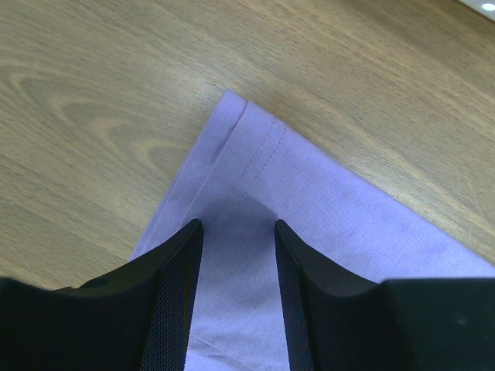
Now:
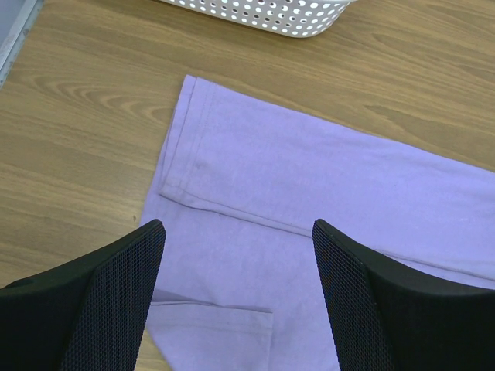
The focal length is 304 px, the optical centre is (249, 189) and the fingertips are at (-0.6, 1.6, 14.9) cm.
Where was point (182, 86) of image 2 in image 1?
[215, 107]
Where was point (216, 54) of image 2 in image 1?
[317, 39]
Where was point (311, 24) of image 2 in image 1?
out of view
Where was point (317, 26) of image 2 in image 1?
out of view
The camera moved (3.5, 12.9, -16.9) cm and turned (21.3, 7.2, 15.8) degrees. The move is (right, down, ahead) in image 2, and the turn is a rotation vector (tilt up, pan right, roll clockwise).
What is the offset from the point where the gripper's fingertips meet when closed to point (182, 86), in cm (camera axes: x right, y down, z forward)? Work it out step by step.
Match in image 1: (215, 107)
Lens distortion: small
Corrected for the turn = (215, 107) rotated by (-21.3, -7.2, -15.8) degrees = (171, 238)
Parallax in y = 238 − 86 = 152 px
Pixels from centre = 238 − 189 = 49 px
Depth = (focal length × move down − pixels from centre × move ahead) ÷ parallax = (304 × 12.9 − 49 × (-16.9)) ÷ 152 = (3921.6 − (-828.1)) ÷ 152 = 4749.7 ÷ 152 = 31.2 cm
Right of the camera ≈ -7.0 cm
Down from the camera ≈ -10.7 cm
Offset = (right, down, depth) − fingertips = (-7.0, -10.7, 31.2) − (-0.6, 1.6, 14.9) = (-6.4, -12.3, 16.3) cm
Between the fingers? no
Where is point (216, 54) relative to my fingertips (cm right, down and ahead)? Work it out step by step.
Match in image 1: (317, 39)
Lens distortion: small
Corrected for the turn = (317, 39) rotated by (-21.3, -7.2, -15.8) degrees = (249, 156)
Parallax in y = 156 − 54 = 102 px
Pixels from centre = 156 − 189 = -33 px
Depth = (focal length × move down − pixels from centre × move ahead) ÷ parallax = (304 × 12.9 − (-33) × (-16.9)) ÷ 102 = (3921.6 − 557.7) ÷ 102 = 3363.9 ÷ 102 = 33.0 cm
Right of the camera ≈ -3.6 cm
Down from the camera ≈ -14.8 cm
Offset = (right, down, depth) − fingertips = (-3.6, -14.8, 33.0) − (-0.6, 1.6, 14.9) = (-3.0, -16.4, 18.1) cm
Between the fingers? no
